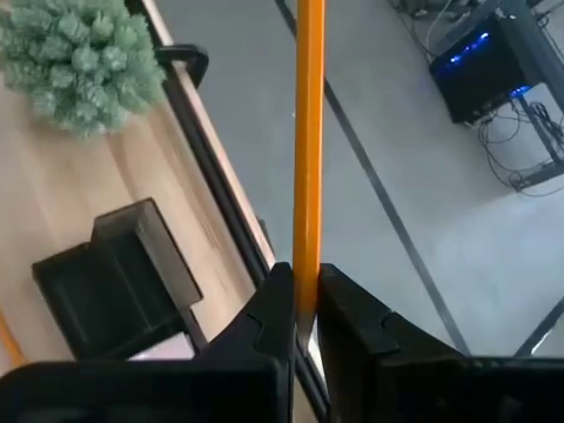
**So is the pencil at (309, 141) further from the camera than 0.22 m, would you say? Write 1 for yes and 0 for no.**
0

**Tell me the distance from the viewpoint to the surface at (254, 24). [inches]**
73.3 in

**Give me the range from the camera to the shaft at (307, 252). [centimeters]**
9.5 cm

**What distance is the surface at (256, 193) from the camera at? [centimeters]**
154.2 cm

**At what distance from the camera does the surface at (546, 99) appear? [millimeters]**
2397 mm

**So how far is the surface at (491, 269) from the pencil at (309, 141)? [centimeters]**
252.6 cm

